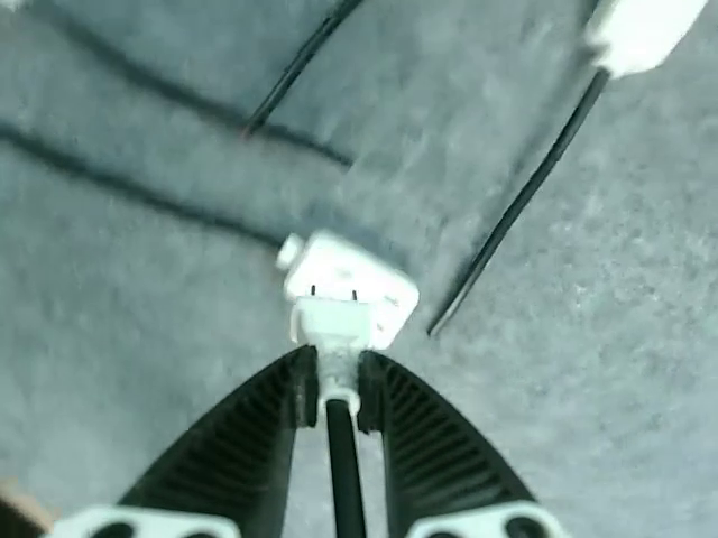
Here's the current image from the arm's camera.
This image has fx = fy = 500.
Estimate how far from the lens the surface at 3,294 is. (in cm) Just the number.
20.6
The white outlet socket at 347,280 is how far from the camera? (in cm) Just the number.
19.5
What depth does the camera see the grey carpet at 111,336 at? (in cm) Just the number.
21.3
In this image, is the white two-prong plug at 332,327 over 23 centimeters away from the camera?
No.
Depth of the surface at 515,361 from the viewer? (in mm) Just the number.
226
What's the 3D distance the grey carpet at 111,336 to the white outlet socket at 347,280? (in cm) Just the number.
10.4
